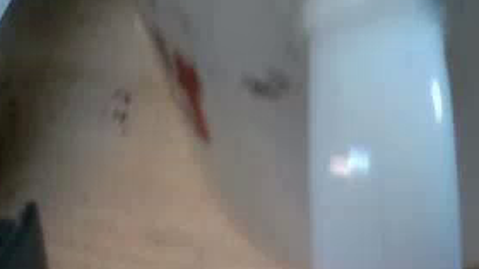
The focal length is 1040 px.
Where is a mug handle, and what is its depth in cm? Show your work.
Location: (382, 151)
Endpoints: (312, 209), (457, 203)
Size in the image = √((457 − 312)² + (209 − 203)²) = 145 px
Physical size ≈ 1.6 cm
Depth = focal length × physical size / size in the image = 1040 × 1.6 / 145 = 11.5 cm
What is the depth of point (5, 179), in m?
0.216
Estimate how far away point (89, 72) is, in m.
0.233
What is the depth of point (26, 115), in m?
0.226
